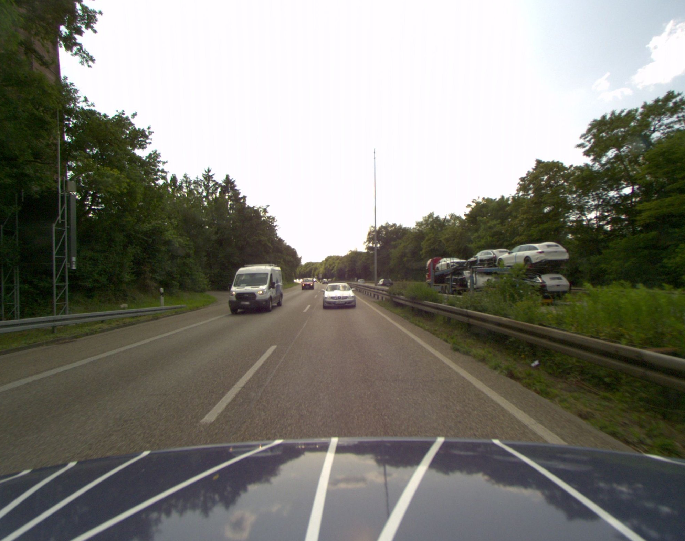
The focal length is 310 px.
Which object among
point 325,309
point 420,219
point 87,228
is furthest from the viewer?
point 420,219

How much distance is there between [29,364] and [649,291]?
26075mm

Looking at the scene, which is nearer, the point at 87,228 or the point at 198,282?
the point at 87,228

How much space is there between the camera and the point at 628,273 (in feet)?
72.9

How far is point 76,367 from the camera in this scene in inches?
252

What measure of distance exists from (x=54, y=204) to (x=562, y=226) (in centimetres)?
3181

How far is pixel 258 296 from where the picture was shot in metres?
14.9

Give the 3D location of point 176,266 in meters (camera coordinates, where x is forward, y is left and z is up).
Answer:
(23.02, 12.39, 0.24)

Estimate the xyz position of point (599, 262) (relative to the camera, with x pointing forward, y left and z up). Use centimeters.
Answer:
(2503, -1999, 60)

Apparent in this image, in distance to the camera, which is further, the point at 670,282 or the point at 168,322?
the point at 670,282

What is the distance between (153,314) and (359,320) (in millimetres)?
9793

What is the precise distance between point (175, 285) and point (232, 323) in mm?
12317

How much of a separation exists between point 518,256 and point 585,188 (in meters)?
11.3

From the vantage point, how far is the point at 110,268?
15892 mm

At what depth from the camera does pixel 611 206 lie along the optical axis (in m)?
24.9

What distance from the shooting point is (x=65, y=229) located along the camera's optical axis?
11.2 metres

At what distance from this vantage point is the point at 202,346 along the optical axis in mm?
8166

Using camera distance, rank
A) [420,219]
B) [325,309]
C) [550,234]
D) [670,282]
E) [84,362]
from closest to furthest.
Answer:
[84,362] → [325,309] → [670,282] → [550,234] → [420,219]

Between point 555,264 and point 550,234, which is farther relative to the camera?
point 550,234

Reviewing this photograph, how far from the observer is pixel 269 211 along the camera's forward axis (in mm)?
53895

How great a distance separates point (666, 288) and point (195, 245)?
33233 millimetres

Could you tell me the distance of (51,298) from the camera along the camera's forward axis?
1291 centimetres

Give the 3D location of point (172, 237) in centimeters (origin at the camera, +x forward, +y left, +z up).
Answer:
(2175, 1198, 226)
